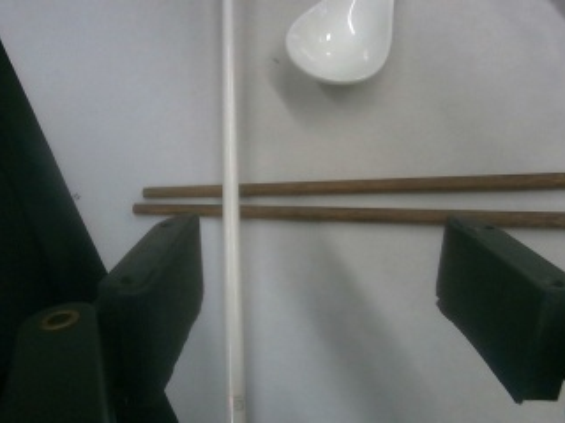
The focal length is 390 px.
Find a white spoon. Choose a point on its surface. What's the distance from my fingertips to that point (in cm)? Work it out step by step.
Where the fingertips would meet: pixel (315, 234), depth: about 11.2 cm
White spoon: pixel (339, 37), depth: about 16.4 cm
Forward = object depth - fingertip depth = 16.4 - 11.2 = 5.2 cm
Right of the fingertips: about 1.4 cm
Down from the fingertips: about -8.1 cm
Straight-line distance = sqrt(forward^2 + right^2 + down^2) = sqrt(5.2^2 + 1.4^2 + (-8.1)^2) = 9.7 cm
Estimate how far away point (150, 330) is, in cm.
6.6
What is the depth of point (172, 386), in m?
0.147
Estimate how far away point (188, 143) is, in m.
0.169
